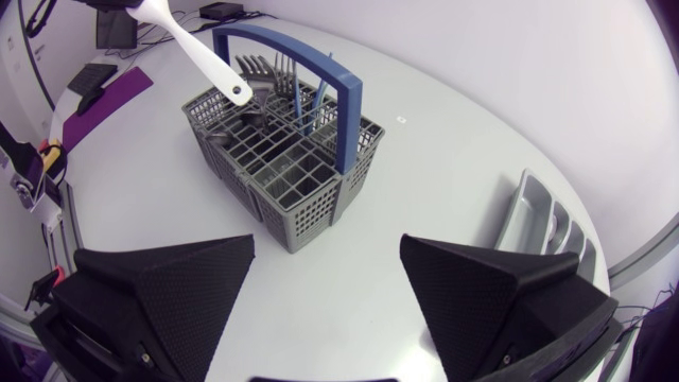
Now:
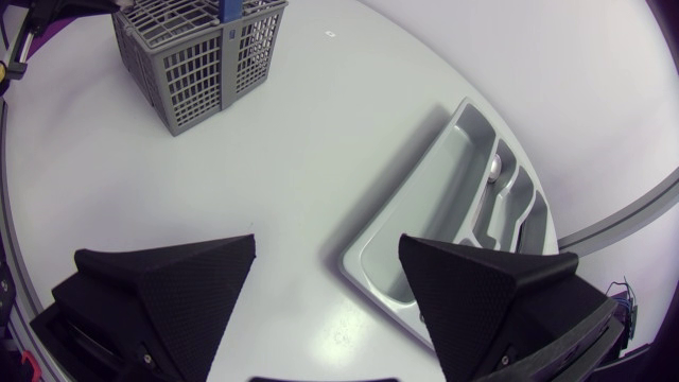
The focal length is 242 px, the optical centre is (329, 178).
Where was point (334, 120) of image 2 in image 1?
[424, 219]
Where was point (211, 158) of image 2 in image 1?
[330, 271]
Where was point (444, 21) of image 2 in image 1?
[494, 78]
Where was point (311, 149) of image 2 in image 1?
hidden
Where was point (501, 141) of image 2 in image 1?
[556, 203]
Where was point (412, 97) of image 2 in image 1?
[481, 174]
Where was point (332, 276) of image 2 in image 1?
[431, 349]
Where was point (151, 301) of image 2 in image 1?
on the gripper
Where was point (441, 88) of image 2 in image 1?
[503, 154]
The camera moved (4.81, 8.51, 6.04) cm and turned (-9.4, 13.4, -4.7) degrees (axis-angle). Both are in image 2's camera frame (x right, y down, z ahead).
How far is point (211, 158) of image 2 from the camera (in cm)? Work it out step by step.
Match in image 1: (330, 271)
Lens distortion: too large to triangulate
Depth ≈ 22.6 cm
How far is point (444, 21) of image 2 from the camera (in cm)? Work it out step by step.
Match in image 1: (494, 78)
Lens distortion: too large to triangulate
Depth ≈ 47.5 cm
